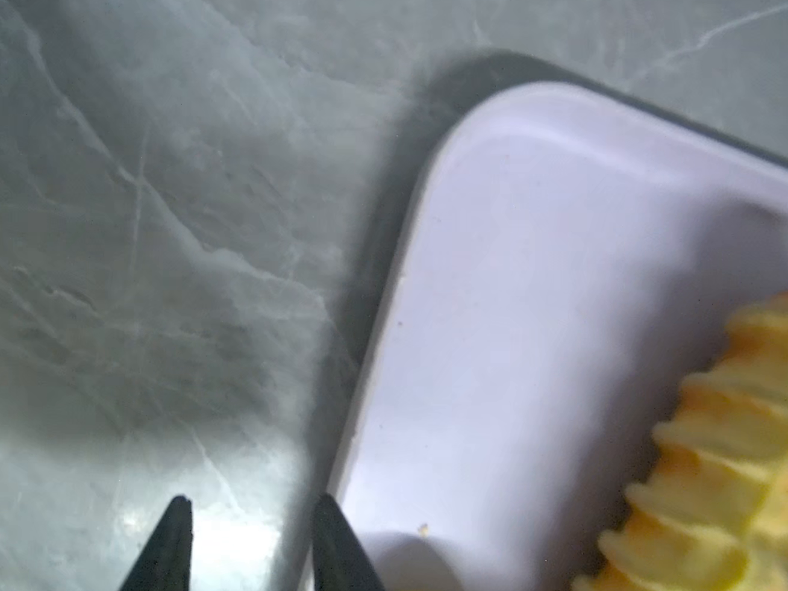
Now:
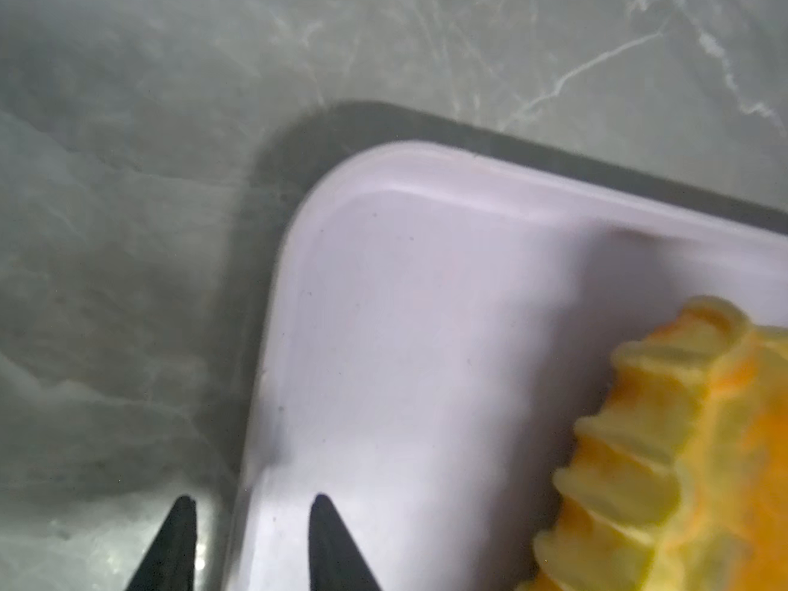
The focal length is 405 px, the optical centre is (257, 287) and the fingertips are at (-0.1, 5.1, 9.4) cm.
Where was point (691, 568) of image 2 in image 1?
out of view
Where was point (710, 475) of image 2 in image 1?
out of view
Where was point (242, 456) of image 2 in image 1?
[365, 349]
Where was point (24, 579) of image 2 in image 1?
[165, 419]
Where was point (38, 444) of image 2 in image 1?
[193, 301]
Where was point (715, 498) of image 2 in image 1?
out of view
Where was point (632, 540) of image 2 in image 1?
[746, 476]
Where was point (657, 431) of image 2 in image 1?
[781, 379]
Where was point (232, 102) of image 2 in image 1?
[397, 18]
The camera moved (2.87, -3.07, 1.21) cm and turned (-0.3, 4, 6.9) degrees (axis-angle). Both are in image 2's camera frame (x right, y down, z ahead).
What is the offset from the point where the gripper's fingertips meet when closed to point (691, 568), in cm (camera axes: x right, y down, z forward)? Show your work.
Match in image 1: out of view, so can't triangulate
Depth ≈ 8.7 cm
Right of the camera ≈ 9.5 cm
Down from the camera ≈ 5.7 cm
Offset = (right, down, depth) - fingertips = (9.5, 5.7, 8.7) - (-0.1, 5.1, 9.4) = (9.6, 0.6, -0.7) cm
Between the fingers? no
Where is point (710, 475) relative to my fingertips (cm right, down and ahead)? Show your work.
Match in image 1: out of view, so can't triangulate
Depth ≈ 8.9 cm
Right of the camera ≈ 10.1 cm
Down from the camera ≈ 3.9 cm
Offset = (right, down, depth) - fingertips = (10.1, 3.9, 8.9) - (-0.1, 5.1, 9.4) = (10.2, -1.2, -0.5) cm
Between the fingers? no
